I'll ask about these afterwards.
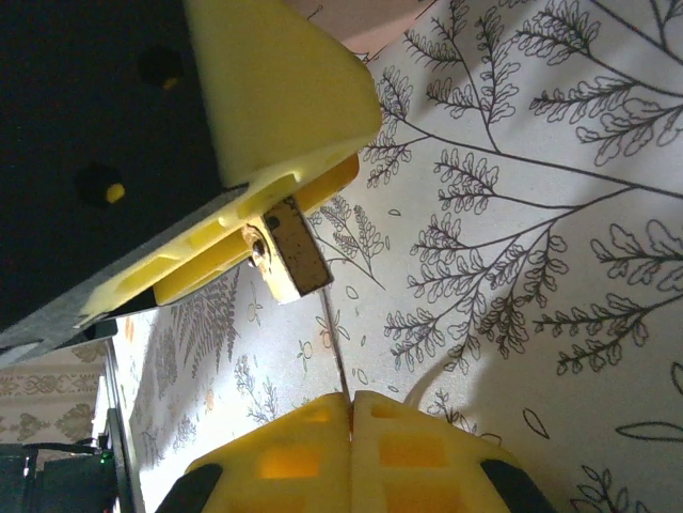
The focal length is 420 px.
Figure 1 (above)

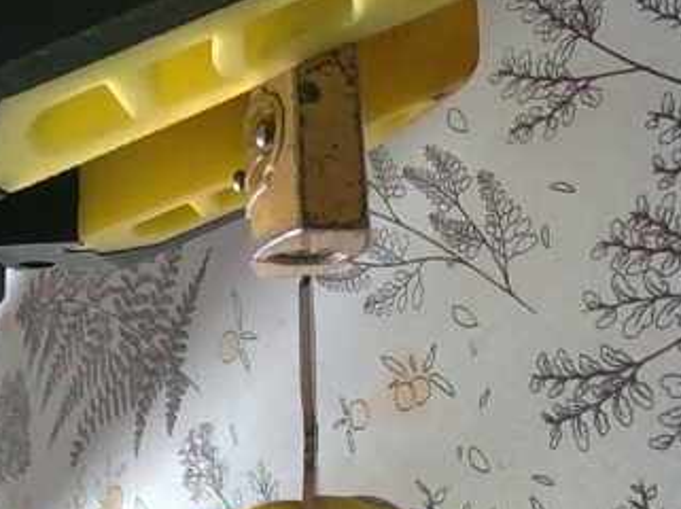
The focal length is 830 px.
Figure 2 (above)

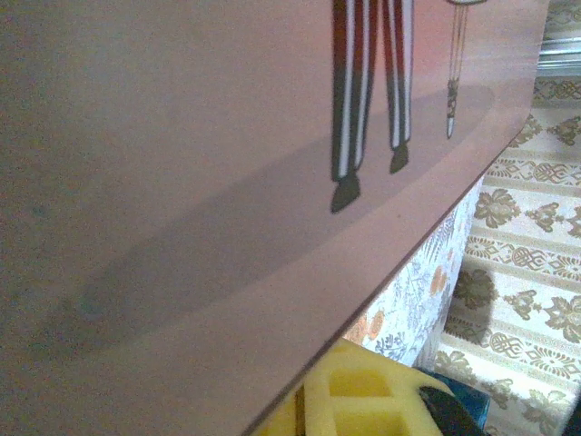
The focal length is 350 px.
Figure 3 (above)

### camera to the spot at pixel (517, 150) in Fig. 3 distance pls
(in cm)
Somewhere near 59.2 cm.

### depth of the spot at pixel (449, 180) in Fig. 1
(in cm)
It's about 9.4 cm away.

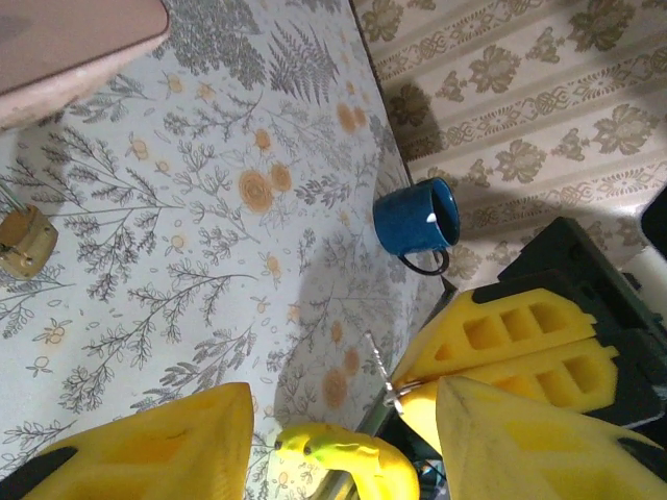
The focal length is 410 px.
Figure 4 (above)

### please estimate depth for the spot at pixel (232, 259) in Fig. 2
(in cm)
It's about 20.8 cm away.

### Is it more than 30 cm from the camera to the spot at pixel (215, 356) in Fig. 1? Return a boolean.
false

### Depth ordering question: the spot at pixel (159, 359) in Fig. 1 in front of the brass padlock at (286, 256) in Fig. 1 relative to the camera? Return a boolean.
false

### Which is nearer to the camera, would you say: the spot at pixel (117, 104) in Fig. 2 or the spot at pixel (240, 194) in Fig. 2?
Looks like the spot at pixel (117, 104) in Fig. 2.

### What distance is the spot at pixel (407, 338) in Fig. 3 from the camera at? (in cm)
I'd say 39.2 cm.

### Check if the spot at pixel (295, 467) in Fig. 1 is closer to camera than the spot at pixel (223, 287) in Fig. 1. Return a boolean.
true

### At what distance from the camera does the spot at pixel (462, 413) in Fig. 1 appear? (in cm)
8.5 cm.

